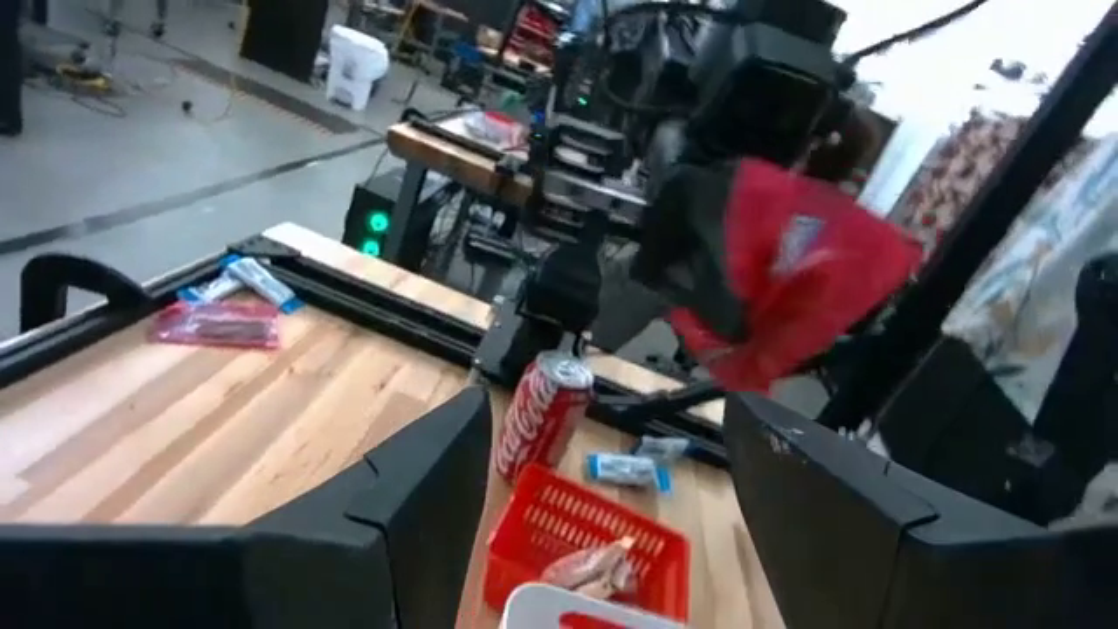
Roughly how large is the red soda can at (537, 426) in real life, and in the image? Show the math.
Real size ≈ 13.0 cm
Edge pixels: (511, 482), (571, 356)
Size in pixels = √((571 - 511)² + (482 - 356)²) = 140 px
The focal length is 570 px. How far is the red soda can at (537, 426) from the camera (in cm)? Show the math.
Depth = focal length × real size / size in pixels = 570 × 13.0 / 140 = 52.9 cm
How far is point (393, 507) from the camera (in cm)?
6.2
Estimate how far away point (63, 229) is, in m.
2.097
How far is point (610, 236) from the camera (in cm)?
29.3
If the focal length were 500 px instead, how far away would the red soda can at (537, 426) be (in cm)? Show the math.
Depth = focal length × real size / size in pixels = 500 × 13.0 / 140 = 46.4 cm
